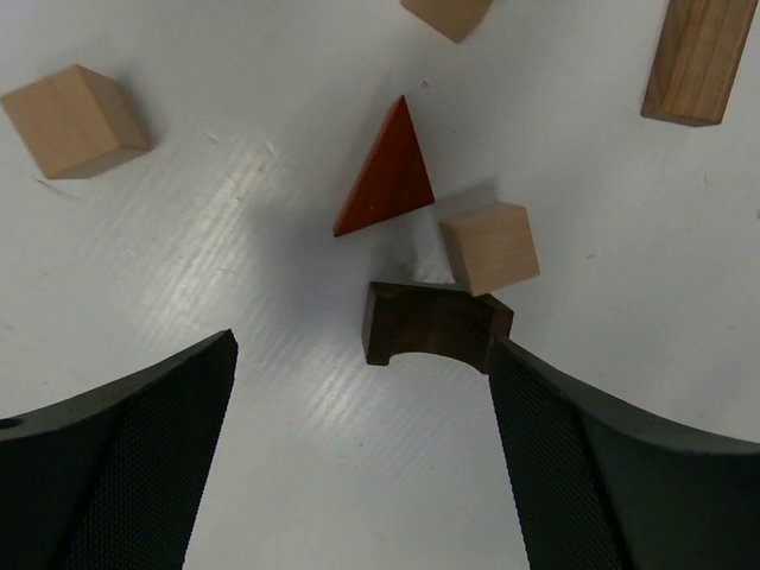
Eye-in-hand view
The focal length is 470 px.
**Question:** After a 180-degree roll of the camera about its lens axis, is the dark brown arched block at pixel (x=439, y=321) pictured to the left or right of the tan cube at pixel (x=75, y=119)?
**Answer:** Left.

**Question:** For a viewer looking at a mirror reflection of this photo, which item sits on the left-hand side, the dark brown arched block at pixel (x=439, y=321) or the tan cube at pixel (x=75, y=119)?
**Answer:** The dark brown arched block.

